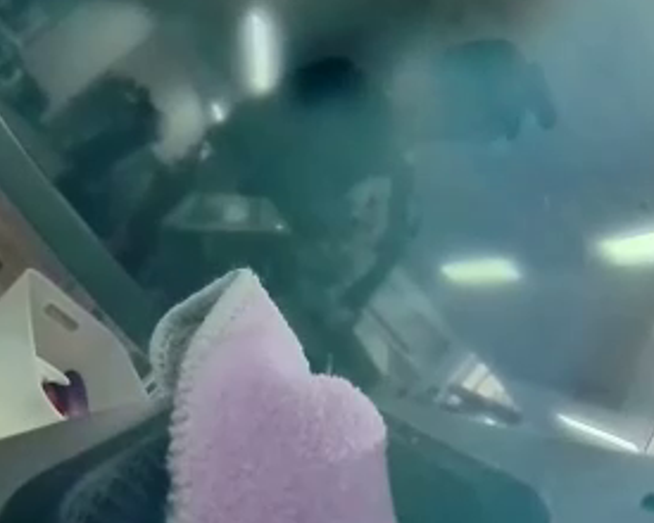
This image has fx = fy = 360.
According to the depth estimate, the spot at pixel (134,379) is 0.613 metres from the camera.
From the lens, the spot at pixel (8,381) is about 0.330 metres away.
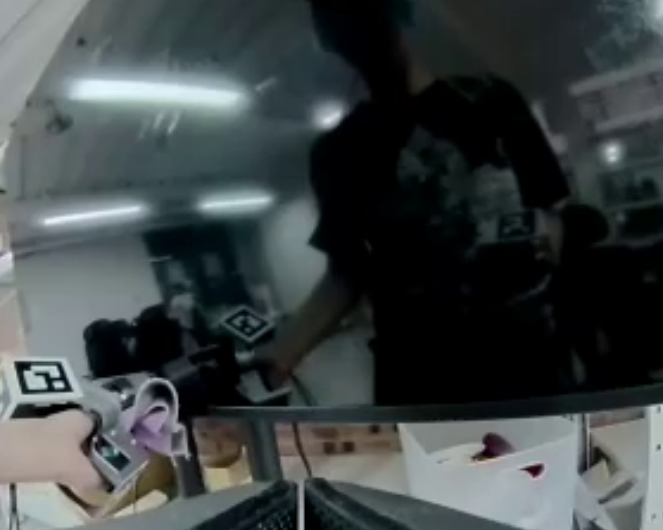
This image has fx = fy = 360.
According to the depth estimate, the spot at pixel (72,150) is 0.519 metres from the camera.
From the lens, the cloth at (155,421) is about 0.365 metres away.
